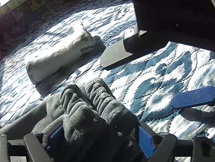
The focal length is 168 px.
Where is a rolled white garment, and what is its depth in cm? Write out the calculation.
Pixel: (60, 60)
Edge pixels: (27, 73), (89, 32)
Size in pixels = √((89 − 27)² + (73 − 32)²) = 74 px
True size ≈ 19.0 cm
Depth = focal length × true size / size in pixels = 168 × 19.0 / 74 = 43.1 cm
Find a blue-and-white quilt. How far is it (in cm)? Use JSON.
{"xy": [174, 67], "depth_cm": 24.2}
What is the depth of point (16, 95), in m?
0.445
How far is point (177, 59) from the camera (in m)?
0.255
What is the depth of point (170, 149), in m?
0.079
